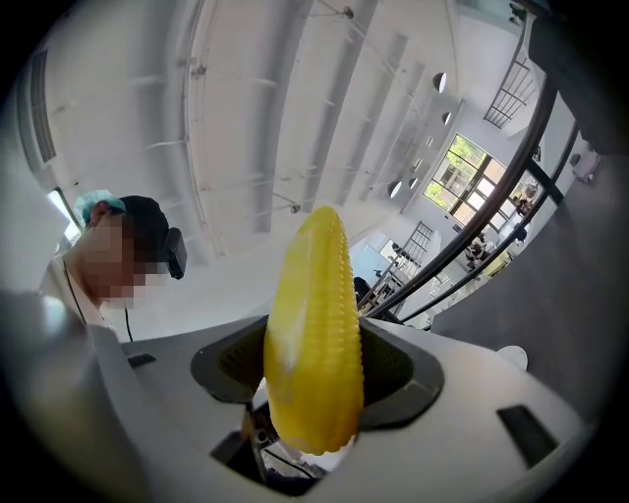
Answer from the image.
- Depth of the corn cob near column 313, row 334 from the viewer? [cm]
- Approximately 6.7 cm.
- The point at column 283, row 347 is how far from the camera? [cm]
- Approximately 6.7 cm.
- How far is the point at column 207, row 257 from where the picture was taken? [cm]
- Approximately 205.7 cm.
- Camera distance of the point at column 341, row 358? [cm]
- Approximately 6.5 cm.
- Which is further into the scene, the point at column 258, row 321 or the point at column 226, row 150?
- The point at column 226, row 150.
